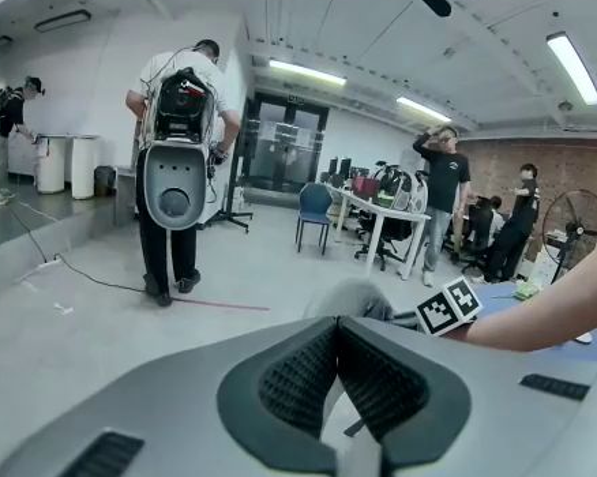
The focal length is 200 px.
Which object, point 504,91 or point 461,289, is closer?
point 461,289

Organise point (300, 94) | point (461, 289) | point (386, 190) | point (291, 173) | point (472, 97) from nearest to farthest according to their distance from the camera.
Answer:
1. point (461, 289)
2. point (386, 190)
3. point (472, 97)
4. point (300, 94)
5. point (291, 173)

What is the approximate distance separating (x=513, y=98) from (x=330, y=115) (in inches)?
158.43

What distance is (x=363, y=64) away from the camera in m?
2.615

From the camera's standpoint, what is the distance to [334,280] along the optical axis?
2.055m

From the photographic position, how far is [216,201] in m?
3.171

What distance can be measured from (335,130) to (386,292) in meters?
4.374

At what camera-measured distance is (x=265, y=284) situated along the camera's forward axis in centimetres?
182.6

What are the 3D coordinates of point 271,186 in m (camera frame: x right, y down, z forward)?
(-0.712, -1.357, 5.299)

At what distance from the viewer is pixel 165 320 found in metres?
1.218

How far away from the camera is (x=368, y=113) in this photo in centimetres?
426.7

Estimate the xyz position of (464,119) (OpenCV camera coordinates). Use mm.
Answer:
(3562, -2586, 3151)

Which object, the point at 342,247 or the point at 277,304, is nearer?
the point at 277,304

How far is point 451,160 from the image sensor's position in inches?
66.84

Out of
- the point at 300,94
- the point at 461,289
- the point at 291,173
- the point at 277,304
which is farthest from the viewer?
the point at 291,173

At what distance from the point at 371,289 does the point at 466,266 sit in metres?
3.328

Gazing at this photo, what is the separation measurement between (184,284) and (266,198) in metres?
3.945

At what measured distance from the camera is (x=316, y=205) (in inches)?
108.59

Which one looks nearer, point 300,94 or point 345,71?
point 345,71

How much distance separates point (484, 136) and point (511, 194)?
1469mm

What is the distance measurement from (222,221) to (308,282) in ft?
6.380

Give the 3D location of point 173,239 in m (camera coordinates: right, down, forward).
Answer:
(-0.890, 0.019, 1.411)

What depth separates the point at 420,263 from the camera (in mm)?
2713
